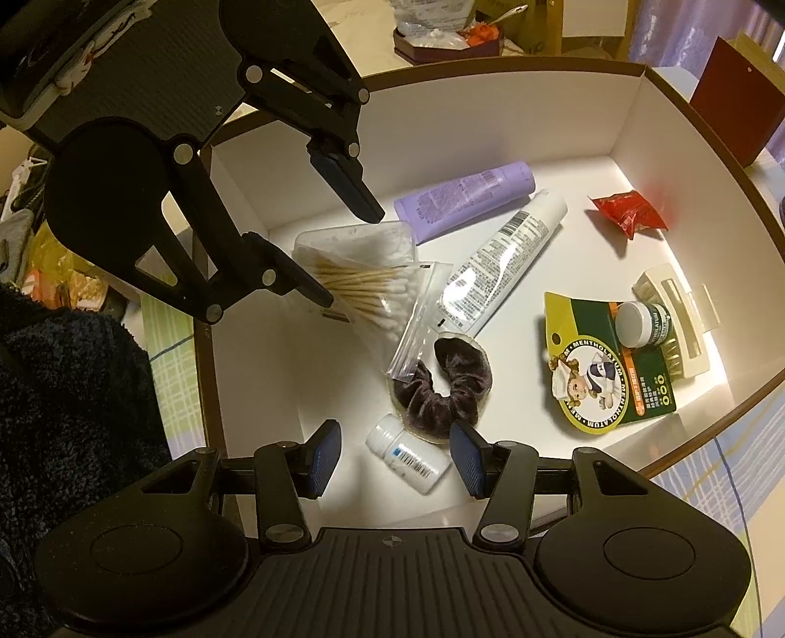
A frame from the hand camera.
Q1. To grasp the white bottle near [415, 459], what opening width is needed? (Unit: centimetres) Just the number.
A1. 2.4

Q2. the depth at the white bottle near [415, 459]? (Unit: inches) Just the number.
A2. 7.9

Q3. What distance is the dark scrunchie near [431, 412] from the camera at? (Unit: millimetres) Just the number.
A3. 194

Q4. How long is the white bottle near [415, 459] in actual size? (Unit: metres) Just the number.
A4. 0.048

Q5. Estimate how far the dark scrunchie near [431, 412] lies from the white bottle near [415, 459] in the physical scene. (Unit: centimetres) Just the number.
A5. 3.0

